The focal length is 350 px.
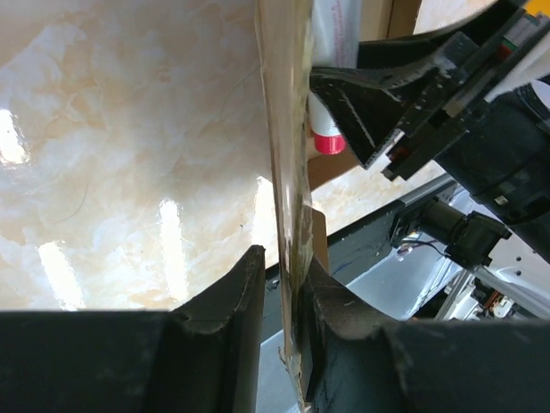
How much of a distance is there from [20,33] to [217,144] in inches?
4.86

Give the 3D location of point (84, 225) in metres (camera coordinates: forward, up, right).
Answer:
(0.212, -0.011, -0.117)

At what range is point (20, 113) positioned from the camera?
161mm

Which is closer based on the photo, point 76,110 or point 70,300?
point 76,110

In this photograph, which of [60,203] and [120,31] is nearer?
[120,31]

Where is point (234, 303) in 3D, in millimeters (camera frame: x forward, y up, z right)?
(84, -24, -10)

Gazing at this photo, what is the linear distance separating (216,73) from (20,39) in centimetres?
10.0

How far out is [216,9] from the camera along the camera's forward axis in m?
0.195

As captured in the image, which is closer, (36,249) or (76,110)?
(76,110)

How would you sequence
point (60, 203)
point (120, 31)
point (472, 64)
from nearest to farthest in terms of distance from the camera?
point (472, 64) → point (120, 31) → point (60, 203)

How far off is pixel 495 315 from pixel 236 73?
4.924 feet

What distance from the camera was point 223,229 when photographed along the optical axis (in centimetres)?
30.0

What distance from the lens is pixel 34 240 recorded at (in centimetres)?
19.7

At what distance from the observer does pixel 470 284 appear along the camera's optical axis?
1384mm

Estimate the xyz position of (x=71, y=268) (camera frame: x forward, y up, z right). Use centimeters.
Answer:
(22.2, -3.9, -13.0)

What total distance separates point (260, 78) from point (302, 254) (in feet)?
0.533

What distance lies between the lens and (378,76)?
0.638 feet

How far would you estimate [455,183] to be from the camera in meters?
0.640

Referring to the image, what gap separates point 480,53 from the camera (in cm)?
14.8

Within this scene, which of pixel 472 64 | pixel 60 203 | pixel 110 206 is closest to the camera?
pixel 472 64

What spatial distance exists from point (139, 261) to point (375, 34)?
0.266 metres

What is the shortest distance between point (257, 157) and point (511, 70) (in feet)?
0.577

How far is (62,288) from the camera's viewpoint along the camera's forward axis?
225mm
